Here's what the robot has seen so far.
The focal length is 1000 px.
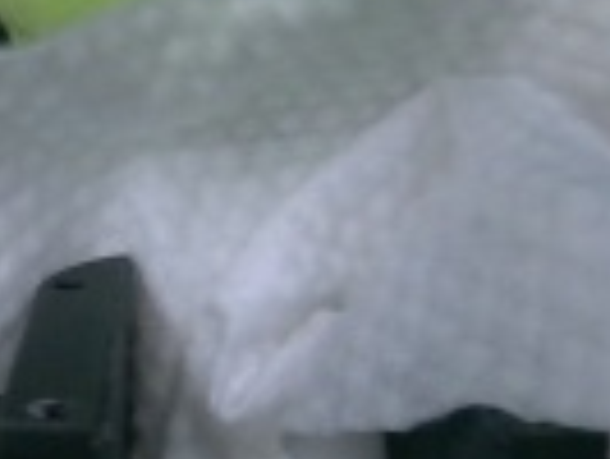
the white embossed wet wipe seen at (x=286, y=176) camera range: 10.3 cm.
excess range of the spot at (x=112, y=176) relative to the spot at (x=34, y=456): 3.6 cm.
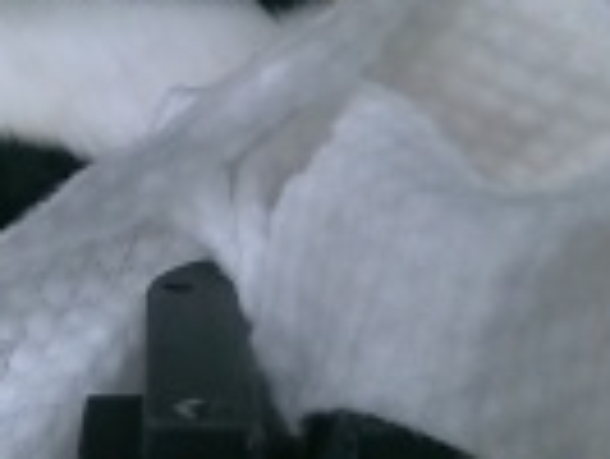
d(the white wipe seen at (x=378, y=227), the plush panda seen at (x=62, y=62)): 6.8 cm.
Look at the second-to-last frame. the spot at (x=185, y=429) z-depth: 9.5 cm.
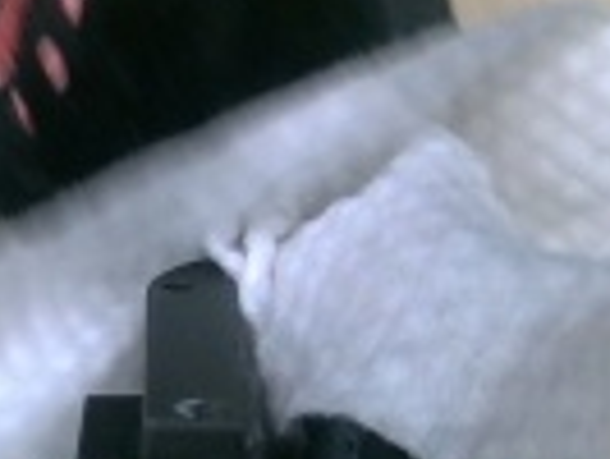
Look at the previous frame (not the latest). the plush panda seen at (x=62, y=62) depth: 14.6 cm.
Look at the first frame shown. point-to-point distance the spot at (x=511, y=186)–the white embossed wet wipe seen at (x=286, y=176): 2.2 cm.
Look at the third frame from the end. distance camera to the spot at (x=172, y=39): 10.4 cm.
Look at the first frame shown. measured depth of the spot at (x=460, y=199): 9.6 cm.
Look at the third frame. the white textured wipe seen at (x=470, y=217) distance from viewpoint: 10.4 cm.
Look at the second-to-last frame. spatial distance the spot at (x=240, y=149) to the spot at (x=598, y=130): 4.1 cm.
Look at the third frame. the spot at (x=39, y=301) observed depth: 10.8 cm.
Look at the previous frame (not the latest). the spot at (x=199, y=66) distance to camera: 15.0 cm.
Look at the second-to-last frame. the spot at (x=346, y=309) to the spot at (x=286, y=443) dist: 1.4 cm.
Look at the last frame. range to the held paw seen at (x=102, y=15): 11.8 cm.
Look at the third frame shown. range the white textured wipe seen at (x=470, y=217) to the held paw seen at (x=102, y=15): 4.9 cm.
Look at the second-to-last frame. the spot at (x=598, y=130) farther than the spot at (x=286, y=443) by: 2.6 cm.
